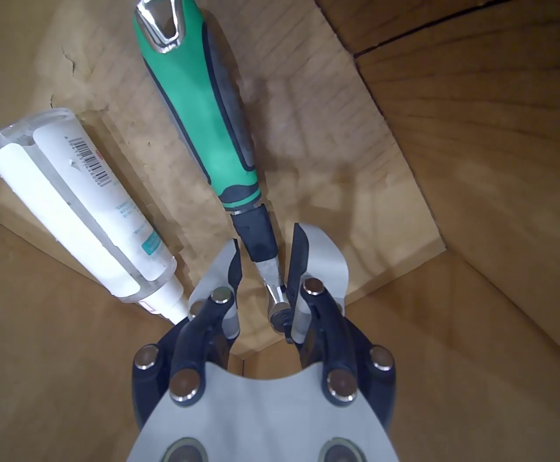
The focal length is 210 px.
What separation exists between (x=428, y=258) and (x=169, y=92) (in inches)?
8.25

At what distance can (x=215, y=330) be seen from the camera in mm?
72

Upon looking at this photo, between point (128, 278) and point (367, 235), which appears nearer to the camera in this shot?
point (128, 278)

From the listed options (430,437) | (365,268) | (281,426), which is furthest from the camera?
(365,268)

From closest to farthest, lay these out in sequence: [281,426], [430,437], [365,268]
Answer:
[281,426]
[430,437]
[365,268]

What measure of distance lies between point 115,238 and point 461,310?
0.709 ft

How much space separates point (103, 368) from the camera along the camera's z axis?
0.465 ft

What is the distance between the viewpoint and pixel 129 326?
0.565 ft

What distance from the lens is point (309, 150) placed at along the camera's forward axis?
0.407ft

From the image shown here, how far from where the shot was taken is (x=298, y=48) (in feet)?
0.321

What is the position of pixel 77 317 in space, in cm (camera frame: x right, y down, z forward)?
(-14.5, 6.3, 14.7)

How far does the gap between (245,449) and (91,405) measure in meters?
0.139

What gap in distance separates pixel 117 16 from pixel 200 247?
133 mm

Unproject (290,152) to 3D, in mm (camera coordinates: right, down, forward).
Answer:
(8, -46, 124)

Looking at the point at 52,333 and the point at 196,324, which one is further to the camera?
the point at 52,333

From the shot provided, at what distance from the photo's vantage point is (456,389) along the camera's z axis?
0.114m

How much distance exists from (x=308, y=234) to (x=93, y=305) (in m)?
0.179

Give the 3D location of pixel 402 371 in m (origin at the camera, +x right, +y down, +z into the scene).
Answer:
(0.084, 0.093, 0.138)

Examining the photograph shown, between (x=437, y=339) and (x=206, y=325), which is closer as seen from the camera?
(x=206, y=325)

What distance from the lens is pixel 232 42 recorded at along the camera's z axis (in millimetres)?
95

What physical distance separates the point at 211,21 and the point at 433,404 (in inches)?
9.18

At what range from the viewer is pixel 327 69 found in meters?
0.103

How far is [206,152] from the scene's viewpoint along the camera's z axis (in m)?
0.096
